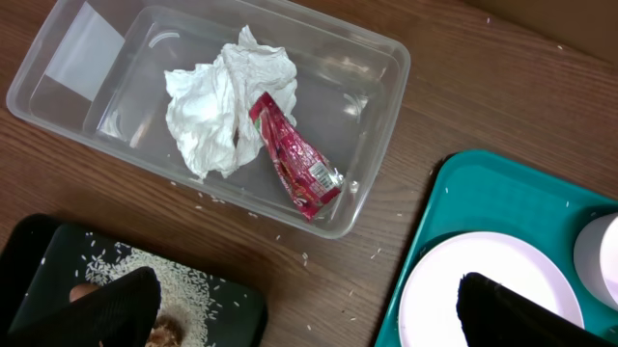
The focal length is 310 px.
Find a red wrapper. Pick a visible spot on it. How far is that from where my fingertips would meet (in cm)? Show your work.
Where the fingertips would meet: at (307, 285), depth ≈ 9.5 cm
Red wrapper: at (312, 182), depth ≈ 34.3 cm
Ahead = object depth − fingertip depth = 34.3 − 9.5 = 24.8 cm
Right of the fingertips ≈ 0.3 cm
Down from the fingertips ≈ -2.5 cm
Distance = √(ahead² + right² + down²) = √(24.8² + 0.3² + (-2.5)²) = 24.9 cm
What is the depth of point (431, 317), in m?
0.336
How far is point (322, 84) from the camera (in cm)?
38.3
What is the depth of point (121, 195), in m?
0.361
